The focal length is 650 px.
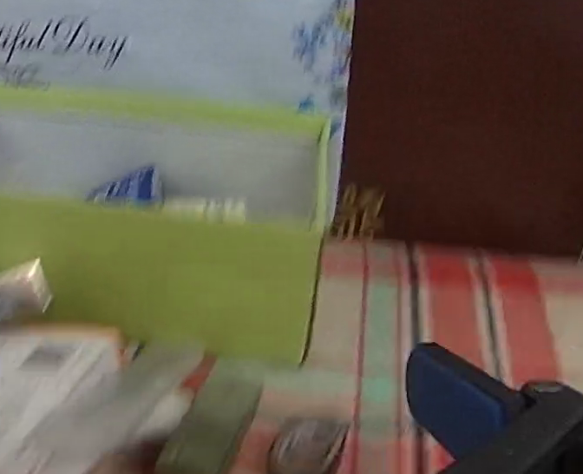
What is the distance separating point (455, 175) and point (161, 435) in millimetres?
297

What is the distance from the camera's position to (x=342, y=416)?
1.074 feet

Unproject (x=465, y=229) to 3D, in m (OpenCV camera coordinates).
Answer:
(0.134, -0.004, 0.483)

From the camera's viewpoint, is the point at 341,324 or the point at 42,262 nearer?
the point at 42,262

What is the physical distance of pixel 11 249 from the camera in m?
0.324

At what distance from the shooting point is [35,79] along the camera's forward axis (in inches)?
17.40

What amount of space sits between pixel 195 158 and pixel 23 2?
0.171 meters

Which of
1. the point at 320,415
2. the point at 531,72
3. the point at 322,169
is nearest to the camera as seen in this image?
the point at 320,415

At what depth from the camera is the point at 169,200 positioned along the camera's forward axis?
0.471 m

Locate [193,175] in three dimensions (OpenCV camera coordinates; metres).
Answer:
(-0.071, -0.044, 0.463)

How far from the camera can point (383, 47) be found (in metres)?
0.423

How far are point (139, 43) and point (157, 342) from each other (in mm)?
211

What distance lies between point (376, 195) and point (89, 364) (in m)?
0.268

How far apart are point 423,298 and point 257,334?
131 mm

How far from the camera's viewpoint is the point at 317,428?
29.7 centimetres

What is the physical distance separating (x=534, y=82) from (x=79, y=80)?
329 millimetres

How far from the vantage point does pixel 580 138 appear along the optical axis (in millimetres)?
443

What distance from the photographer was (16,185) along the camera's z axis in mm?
476

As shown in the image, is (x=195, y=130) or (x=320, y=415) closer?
(x=320, y=415)

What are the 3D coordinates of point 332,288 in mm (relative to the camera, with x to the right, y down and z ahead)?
(27, 33, 419)

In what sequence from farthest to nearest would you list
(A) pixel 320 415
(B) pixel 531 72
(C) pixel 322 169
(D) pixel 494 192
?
(D) pixel 494 192
(B) pixel 531 72
(C) pixel 322 169
(A) pixel 320 415

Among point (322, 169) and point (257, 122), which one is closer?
point (322, 169)

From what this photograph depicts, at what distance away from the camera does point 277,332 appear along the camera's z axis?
338 millimetres
